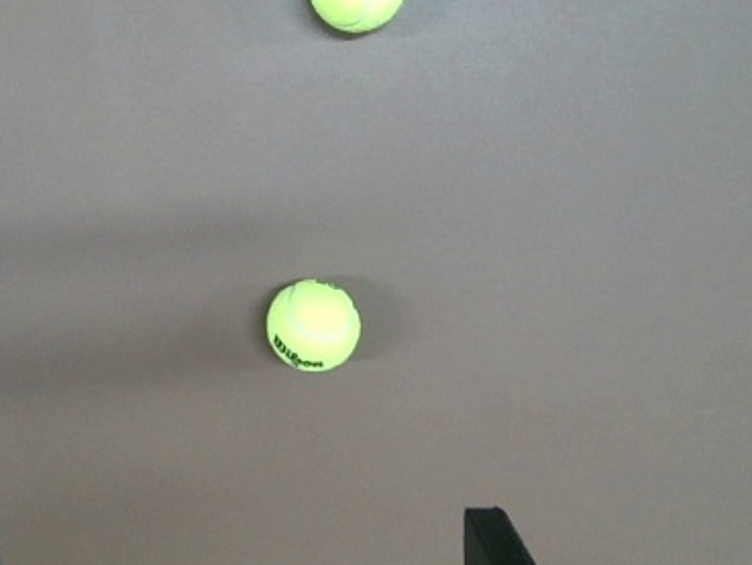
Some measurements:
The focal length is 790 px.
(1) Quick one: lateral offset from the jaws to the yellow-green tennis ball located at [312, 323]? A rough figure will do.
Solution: Right by 3 centimetres.
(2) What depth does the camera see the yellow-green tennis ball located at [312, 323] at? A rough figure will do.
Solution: About 56 centimetres.
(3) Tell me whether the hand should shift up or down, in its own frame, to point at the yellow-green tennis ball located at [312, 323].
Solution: Down.
